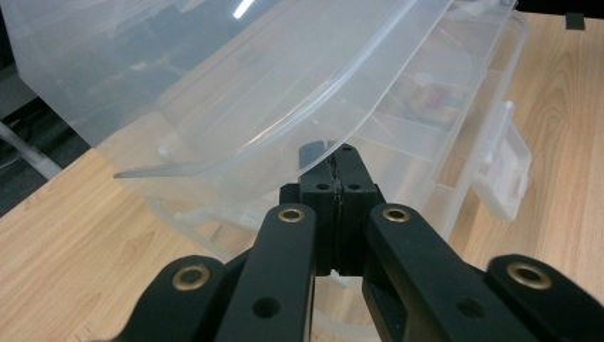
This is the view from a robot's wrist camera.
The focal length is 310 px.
Input: Could you work out the distance between the surface at x=579, y=151 and the surface at x=473, y=234, in centimeters? Number only.
Output: 14.8
Input: Estimate depth: the surface at x=50, y=315. Report lengths in centimeters. Number only.
Output: 26.4
Input: How far into the scene is the surface at x=473, y=234, counting from the camera, in centimeters? Number only.
Output: 25.8
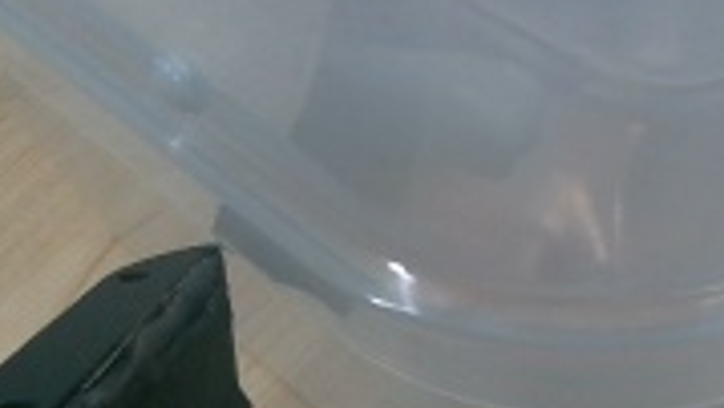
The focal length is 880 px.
Input: Could you work out the distance between the surface at x=495, y=317 and the surface at x=463, y=361, in centimeters? Number only.
Output: 0.6
Input: Estimate depth: the surface at x=26, y=179. Report lengths in centimeters. Number only.
Output: 24.6
Input: How far into the scene is the surface at x=82, y=280, counting from the camera, in centimeters? Number only.
Output: 22.1
